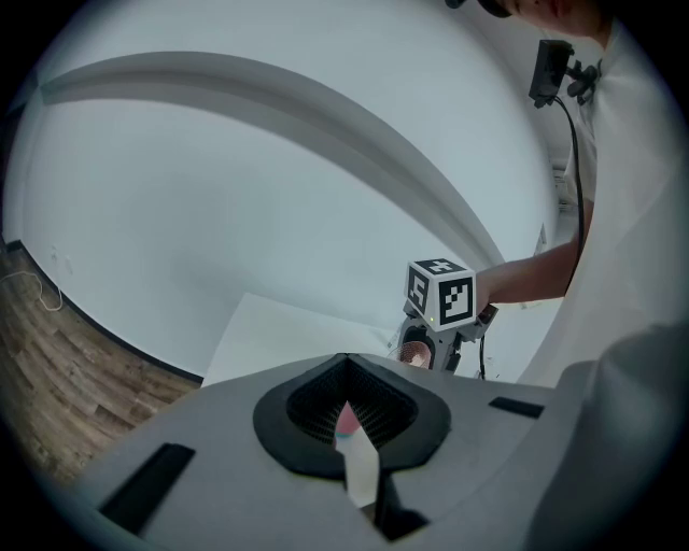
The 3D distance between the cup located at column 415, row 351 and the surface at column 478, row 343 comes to 1.876m.
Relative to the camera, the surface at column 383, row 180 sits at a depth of 0.612m.
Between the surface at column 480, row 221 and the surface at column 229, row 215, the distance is 1.091m.
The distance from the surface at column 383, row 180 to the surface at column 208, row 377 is 0.822m.
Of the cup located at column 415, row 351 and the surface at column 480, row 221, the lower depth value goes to the cup located at column 415, row 351.
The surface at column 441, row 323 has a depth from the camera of 0.169m.
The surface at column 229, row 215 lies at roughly 0.496m from the camera.
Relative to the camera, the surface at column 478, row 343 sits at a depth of 1.425m.
